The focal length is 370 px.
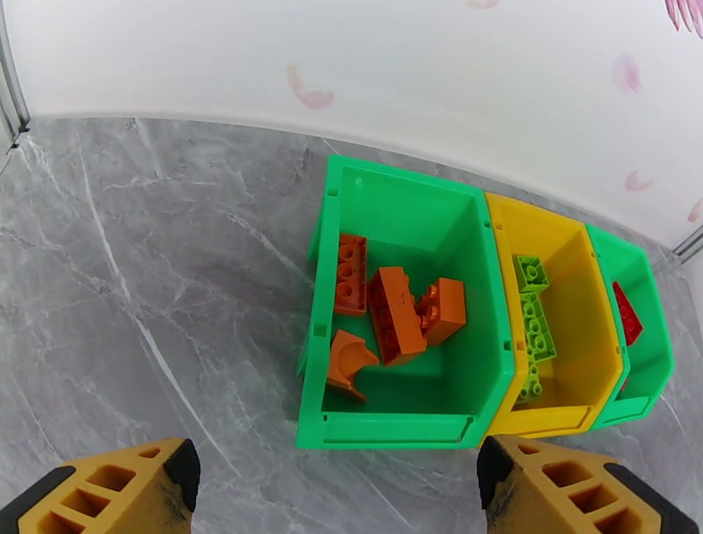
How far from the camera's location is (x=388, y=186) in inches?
9.80

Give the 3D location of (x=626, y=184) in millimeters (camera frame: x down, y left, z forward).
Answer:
(-139, -426, 400)

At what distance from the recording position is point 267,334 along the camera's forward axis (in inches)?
10.01

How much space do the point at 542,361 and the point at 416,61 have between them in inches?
12.04

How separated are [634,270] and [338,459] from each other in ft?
1.197

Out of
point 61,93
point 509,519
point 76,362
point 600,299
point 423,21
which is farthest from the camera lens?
point 61,93

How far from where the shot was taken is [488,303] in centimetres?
21.9

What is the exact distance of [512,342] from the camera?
0.657 ft

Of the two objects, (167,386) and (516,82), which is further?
(516,82)

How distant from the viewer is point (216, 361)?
23.7 centimetres

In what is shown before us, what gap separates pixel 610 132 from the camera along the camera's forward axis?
0.330 metres

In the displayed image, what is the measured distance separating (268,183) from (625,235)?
526 mm

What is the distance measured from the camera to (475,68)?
0.990 ft

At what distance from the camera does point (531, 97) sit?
0.318 meters

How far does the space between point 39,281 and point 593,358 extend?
0.463 m

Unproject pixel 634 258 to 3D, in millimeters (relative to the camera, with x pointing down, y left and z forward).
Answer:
(-22, -323, 300)

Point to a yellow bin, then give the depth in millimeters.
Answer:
[576,299], 273 millimeters

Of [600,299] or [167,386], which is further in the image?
[600,299]
